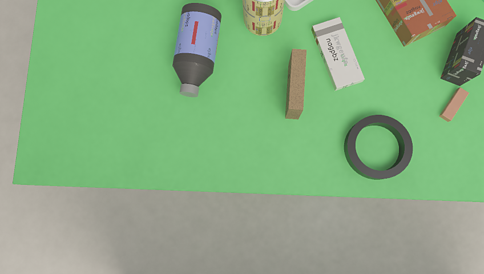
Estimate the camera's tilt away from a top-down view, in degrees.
10
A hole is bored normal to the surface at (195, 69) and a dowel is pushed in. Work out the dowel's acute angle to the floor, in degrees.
49
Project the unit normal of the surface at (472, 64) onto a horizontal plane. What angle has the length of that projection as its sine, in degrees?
0
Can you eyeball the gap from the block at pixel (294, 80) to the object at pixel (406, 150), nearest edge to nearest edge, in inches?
3.2
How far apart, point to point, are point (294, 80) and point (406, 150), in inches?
8.2
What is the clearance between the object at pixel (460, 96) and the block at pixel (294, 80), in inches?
9.0
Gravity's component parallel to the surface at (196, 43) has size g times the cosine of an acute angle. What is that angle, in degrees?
81
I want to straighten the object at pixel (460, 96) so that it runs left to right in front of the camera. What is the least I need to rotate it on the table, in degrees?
54
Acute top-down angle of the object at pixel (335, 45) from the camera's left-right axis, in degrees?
72
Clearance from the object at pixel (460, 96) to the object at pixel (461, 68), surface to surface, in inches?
0.3
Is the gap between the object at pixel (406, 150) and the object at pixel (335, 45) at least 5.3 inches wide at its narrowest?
no
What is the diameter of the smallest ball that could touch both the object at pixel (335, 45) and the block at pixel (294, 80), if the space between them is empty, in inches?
1.5
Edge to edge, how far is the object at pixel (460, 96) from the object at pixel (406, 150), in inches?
2.7
